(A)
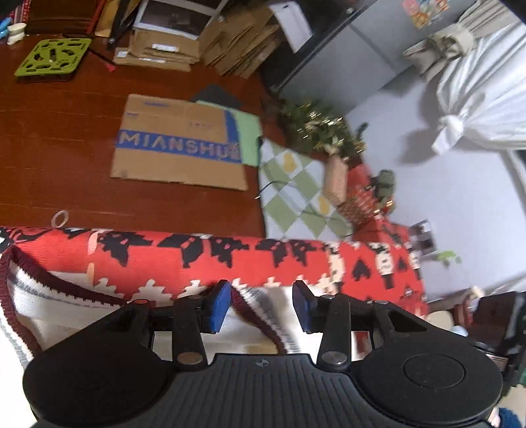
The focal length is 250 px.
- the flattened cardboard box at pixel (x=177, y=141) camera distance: 30.6 in
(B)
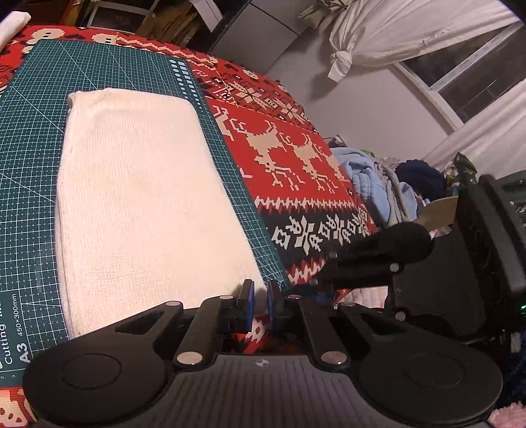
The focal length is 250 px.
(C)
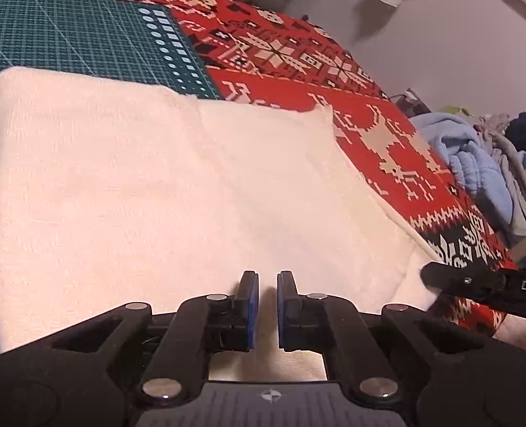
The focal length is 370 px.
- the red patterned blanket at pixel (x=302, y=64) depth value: 17.7 in
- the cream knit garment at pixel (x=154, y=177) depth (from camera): 7.0 in
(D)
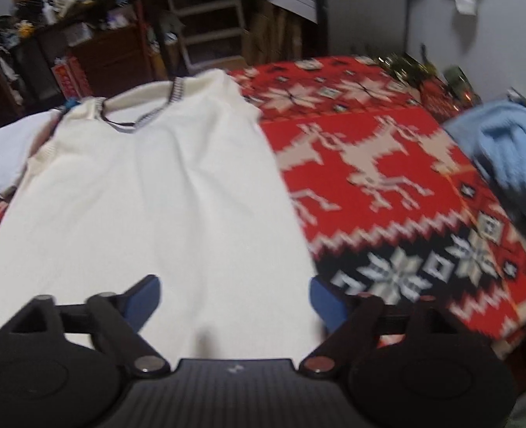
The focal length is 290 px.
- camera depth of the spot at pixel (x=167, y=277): 9.5 in
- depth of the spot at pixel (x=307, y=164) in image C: 10.8 in
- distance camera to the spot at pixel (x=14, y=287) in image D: 9.4 in
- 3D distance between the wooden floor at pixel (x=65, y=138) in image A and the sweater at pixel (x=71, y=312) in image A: 29.7 in
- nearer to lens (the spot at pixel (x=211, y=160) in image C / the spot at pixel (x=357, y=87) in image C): the spot at pixel (x=211, y=160) in image C
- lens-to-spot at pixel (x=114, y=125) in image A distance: 26.1 in
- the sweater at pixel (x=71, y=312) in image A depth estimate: 4.4 in
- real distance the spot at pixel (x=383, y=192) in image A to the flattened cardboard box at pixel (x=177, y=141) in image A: 39.4 in
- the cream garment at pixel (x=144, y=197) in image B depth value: 5.8 in
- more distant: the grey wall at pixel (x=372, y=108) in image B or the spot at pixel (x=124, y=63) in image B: the grey wall at pixel (x=372, y=108) in image B
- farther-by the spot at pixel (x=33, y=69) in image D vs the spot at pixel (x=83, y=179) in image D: 50.3 in
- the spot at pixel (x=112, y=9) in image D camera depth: 49.6 in
